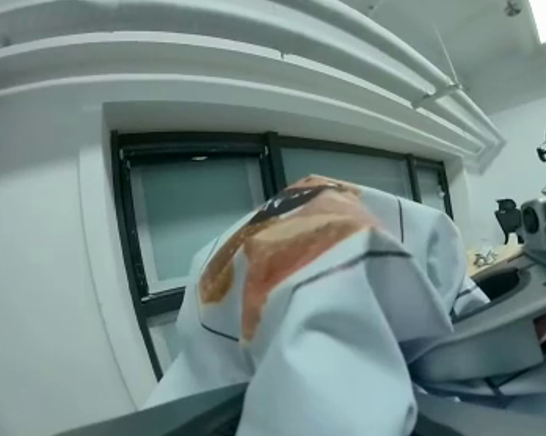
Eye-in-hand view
Operator: checking depth order, pixel (151, 90) or the wad at (320, 334) nearer the camera?
Robot: The wad at (320, 334).
Operator: Can you tell me whether pixel (115, 261) or pixel (138, 104) is closer to the camera?
Robot: Pixel (115, 261).
Operator: distance camera pixel (400, 72)
Robot: 132.0 centimeters.
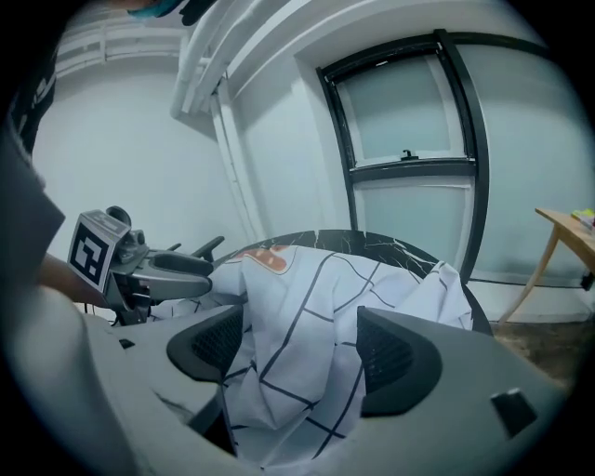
Operator: checking depth order, pixel (255, 190) or pixel (280, 185) nearer the camera?
Robot: Pixel (280, 185).
Operator: Can you tell me whether pixel (378, 194) or pixel (403, 244) is closer to the camera?
Robot: Pixel (403, 244).
Operator: distance camera pixel (383, 185)
Robot: 87.1 centimeters.
